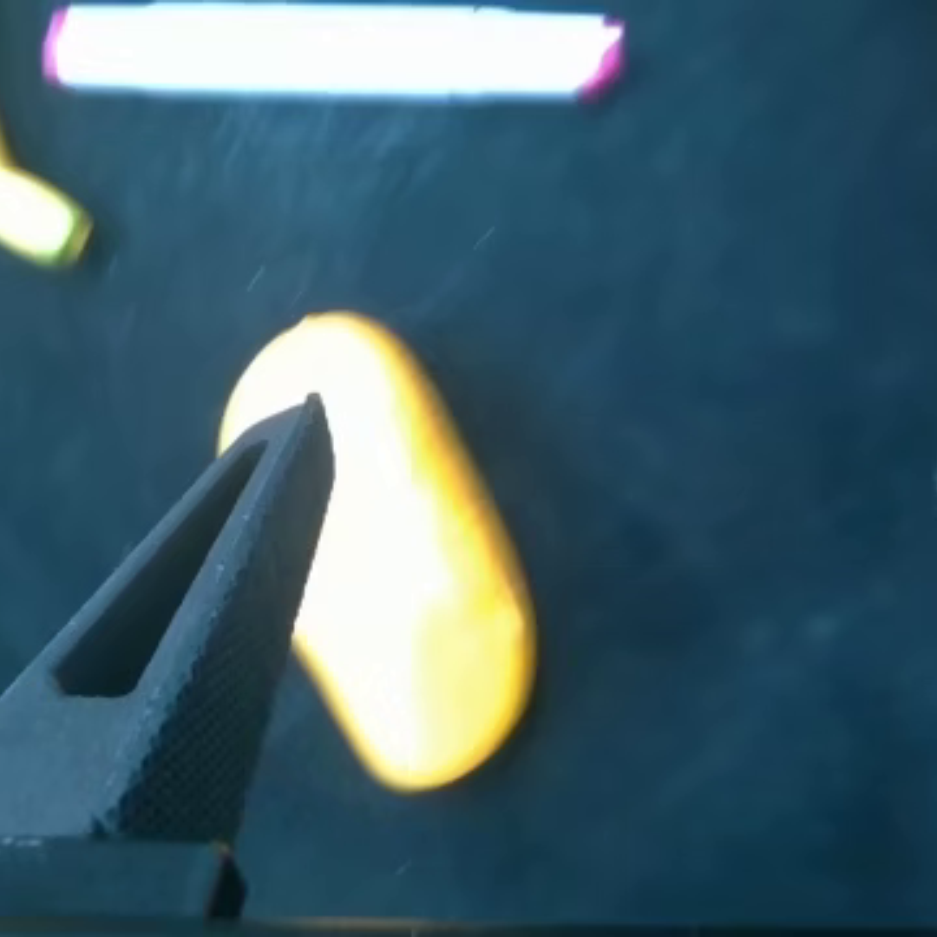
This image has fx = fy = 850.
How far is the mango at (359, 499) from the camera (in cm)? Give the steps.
Physical size ≈ 11.8 cm
Edges: (281, 333), (483, 762)
Size in the image = √((483 − 281)² + (762 − 333)²) = 474 px
Depth = focal length × physical size / size in the image = 850 × 11.8 / 474 = 21.2 cm
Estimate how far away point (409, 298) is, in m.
0.23
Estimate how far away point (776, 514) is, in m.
0.23
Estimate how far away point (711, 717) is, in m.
0.23
